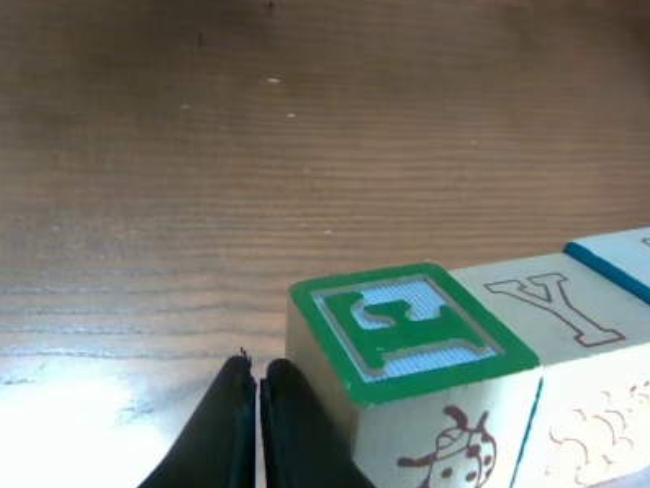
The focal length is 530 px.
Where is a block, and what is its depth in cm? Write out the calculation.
Position in the image: (416, 366)
Edge pixels: (308, 377), (537, 377)
Span in the image = 537 - 308 = 229 px
Real span ≈ 3.3 cm
Distance = focal length * real span / span in the image = 530 * 3.3 / 229 = 7.6 cm
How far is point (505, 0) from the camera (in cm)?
29.2
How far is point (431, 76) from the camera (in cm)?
27.5
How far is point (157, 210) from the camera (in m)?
0.23
